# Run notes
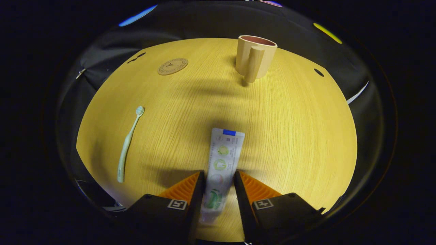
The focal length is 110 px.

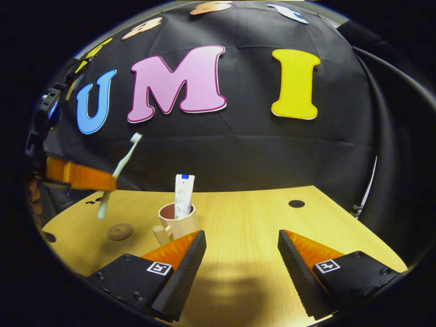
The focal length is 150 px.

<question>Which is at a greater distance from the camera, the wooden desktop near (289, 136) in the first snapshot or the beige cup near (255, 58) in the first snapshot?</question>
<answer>the wooden desktop</answer>
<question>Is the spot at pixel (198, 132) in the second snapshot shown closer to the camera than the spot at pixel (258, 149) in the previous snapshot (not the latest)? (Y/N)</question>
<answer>N</answer>
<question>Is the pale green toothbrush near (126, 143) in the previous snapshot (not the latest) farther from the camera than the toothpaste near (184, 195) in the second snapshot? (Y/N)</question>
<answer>N</answer>
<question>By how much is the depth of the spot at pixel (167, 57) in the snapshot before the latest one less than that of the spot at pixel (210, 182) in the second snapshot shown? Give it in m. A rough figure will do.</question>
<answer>0.28 meters</answer>
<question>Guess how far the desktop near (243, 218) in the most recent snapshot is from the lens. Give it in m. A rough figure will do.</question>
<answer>0.39 meters</answer>
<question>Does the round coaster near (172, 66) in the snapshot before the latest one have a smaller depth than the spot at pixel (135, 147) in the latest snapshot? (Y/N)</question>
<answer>Y</answer>
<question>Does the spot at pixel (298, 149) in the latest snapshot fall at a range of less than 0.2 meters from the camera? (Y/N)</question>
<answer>N</answer>
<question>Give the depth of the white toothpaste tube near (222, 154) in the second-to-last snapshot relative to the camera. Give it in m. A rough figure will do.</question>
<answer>0.14 meters</answer>
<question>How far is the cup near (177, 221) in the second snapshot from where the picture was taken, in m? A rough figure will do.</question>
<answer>0.25 meters</answer>
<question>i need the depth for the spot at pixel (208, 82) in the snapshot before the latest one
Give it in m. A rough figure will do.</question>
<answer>0.22 meters</answer>
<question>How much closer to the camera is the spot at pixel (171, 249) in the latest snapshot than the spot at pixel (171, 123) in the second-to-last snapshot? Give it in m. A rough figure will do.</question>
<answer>0.08 meters</answer>
